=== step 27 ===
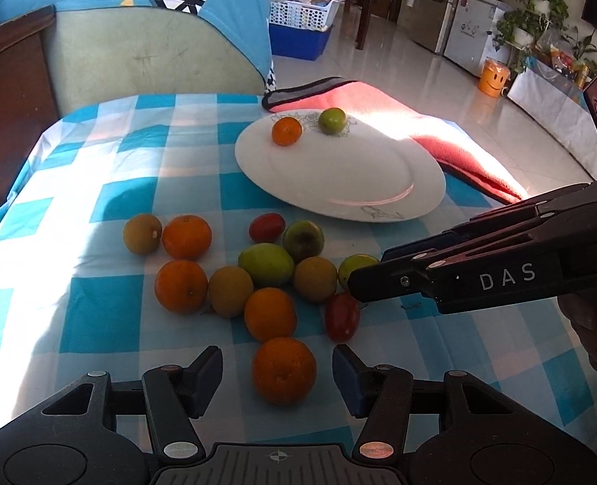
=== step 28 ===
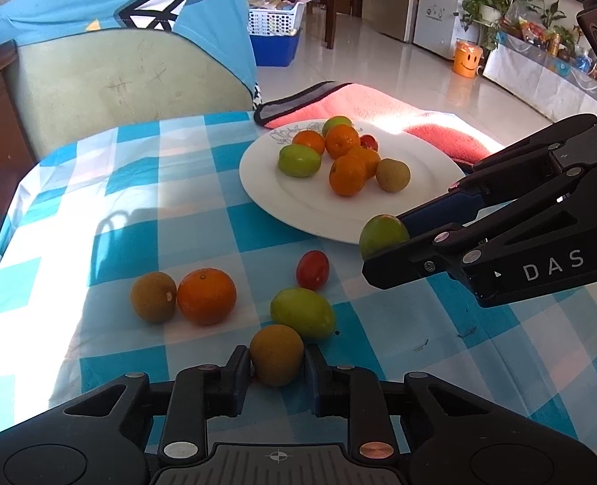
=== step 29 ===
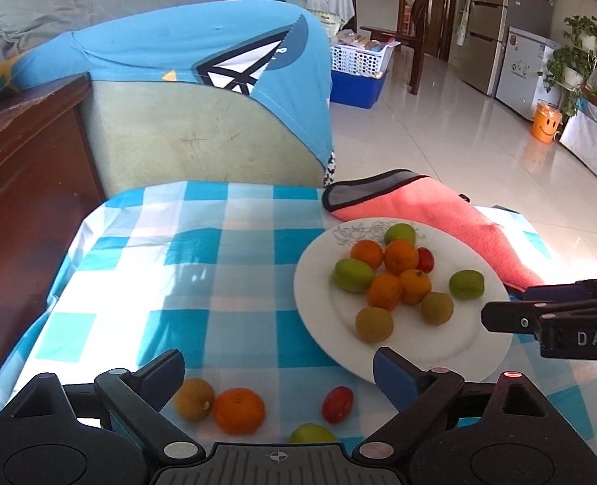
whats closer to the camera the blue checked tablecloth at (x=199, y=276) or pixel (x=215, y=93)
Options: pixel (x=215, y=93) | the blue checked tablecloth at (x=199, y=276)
the blue checked tablecloth at (x=199, y=276)
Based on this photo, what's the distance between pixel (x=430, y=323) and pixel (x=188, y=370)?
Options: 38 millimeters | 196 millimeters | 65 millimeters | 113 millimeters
196 millimeters
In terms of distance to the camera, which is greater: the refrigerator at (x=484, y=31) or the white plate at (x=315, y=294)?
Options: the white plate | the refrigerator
the refrigerator
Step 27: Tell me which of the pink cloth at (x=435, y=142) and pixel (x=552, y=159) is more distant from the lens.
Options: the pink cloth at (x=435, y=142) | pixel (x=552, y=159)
pixel (x=552, y=159)
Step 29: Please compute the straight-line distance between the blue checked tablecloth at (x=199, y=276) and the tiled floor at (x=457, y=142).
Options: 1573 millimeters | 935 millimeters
1573 millimeters
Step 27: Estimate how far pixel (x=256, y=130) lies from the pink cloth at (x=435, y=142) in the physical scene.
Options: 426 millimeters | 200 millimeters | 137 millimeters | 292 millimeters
200 millimeters
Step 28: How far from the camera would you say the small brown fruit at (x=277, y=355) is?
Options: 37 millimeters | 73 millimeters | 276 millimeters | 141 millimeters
141 millimeters
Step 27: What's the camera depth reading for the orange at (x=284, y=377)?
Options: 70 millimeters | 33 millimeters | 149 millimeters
149 millimeters
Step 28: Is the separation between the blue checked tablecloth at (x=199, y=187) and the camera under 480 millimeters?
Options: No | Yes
Yes
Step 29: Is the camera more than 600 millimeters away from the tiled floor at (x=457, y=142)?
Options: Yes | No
Yes
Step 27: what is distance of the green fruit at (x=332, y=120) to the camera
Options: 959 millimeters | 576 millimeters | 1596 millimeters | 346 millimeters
346 millimeters
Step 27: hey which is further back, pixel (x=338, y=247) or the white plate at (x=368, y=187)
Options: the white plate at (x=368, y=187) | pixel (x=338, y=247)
the white plate at (x=368, y=187)
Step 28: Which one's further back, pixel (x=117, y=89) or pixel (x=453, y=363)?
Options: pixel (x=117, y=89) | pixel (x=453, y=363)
pixel (x=117, y=89)
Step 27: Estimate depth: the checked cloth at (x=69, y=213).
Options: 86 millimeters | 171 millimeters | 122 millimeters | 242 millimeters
242 millimeters
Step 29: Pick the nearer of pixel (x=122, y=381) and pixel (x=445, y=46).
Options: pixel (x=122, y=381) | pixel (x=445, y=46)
pixel (x=122, y=381)
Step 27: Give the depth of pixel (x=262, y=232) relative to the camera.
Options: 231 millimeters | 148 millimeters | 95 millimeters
231 millimeters
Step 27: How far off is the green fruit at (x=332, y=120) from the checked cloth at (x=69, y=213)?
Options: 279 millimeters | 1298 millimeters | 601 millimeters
279 millimeters
